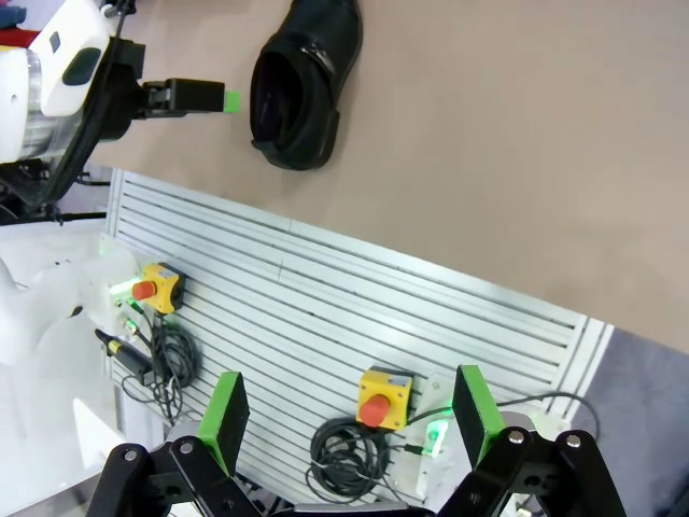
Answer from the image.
1. So how far away from us is the shoe @ (305, 83) in this picture?
0.367 m.
2. So how far away from us is the spot at pixel (389, 407) in this picture?
0.550 m.
3. So how far away from us is the spot at pixel (69, 243) in this picture?
1.173 m.
4. So how far away from us is the spot at pixel (466, 239) in this picture?
0.408 m.
5. So how far away from us is the slatted panel @ (323, 291) in this picture?
0.637 m.
